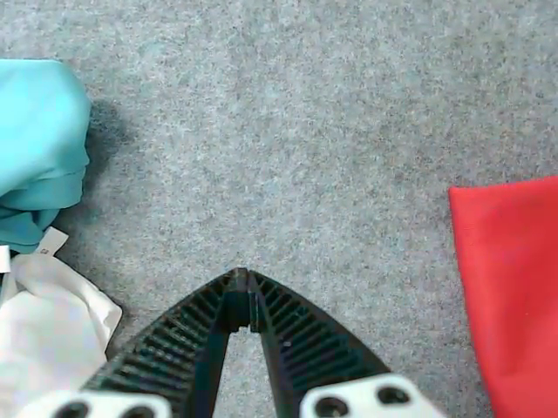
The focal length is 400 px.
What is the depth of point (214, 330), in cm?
10.2
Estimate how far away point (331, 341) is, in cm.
9.0
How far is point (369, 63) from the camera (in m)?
0.226
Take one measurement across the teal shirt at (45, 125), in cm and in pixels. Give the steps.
Real size: about 9.0 cm
Endpoints: (45, 60), (45, 229)
Apparent size = 229 - 60 = 169 px
